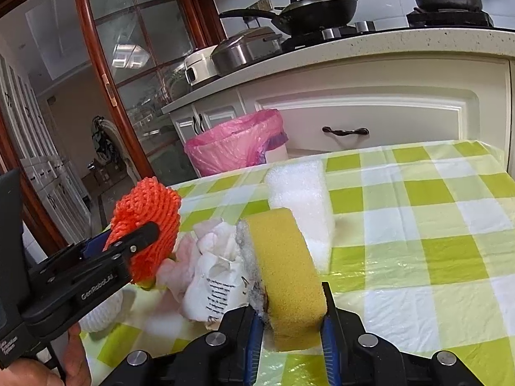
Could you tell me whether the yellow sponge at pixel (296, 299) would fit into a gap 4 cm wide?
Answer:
Yep
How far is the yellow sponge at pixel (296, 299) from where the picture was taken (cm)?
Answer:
9 cm
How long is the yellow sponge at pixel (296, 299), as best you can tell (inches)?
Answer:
3 in
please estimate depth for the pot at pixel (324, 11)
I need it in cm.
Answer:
57 cm
